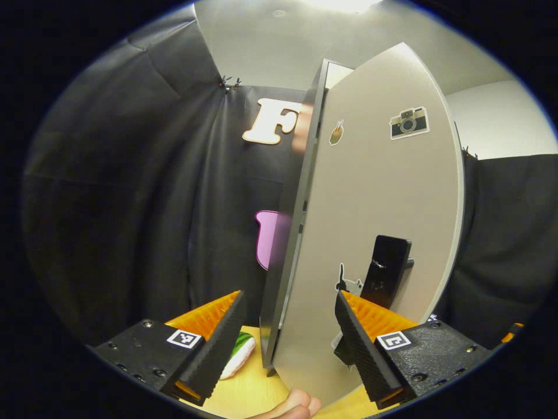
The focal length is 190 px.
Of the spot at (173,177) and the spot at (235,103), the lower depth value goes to the spot at (173,177).
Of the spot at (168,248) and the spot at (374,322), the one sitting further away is the spot at (168,248).
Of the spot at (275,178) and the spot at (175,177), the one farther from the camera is the spot at (275,178).
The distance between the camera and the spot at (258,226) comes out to 785 mm.
